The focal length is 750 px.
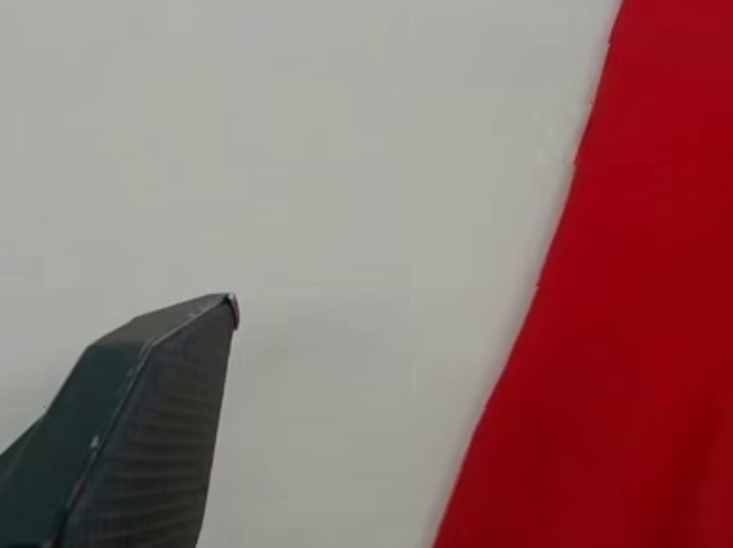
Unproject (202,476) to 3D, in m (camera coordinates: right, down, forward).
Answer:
(-0.019, 0.023, 0.087)

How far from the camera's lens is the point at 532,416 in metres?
0.14

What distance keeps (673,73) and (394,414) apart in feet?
0.42

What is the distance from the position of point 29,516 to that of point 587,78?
18.3 centimetres

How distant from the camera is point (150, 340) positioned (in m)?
0.08

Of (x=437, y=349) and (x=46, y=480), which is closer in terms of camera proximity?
(x=46, y=480)

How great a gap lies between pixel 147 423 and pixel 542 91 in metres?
0.16

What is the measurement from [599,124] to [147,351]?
0.485 ft

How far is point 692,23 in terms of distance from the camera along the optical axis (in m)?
0.21

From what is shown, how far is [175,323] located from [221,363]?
14mm

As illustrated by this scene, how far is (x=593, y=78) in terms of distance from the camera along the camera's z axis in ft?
0.66

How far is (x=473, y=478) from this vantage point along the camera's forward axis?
128mm

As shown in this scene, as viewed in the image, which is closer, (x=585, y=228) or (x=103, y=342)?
(x=103, y=342)

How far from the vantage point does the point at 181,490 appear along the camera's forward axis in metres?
0.08

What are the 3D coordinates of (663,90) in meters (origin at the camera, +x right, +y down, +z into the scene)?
(0.080, -0.050, 0.195)

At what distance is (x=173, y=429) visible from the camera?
0.255ft

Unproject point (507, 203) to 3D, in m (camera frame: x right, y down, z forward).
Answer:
(0.033, -0.016, 0.173)

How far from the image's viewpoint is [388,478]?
128 mm

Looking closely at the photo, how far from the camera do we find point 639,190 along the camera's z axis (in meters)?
0.17

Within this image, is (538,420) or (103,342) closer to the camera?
(103,342)

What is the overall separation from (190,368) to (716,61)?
180 mm
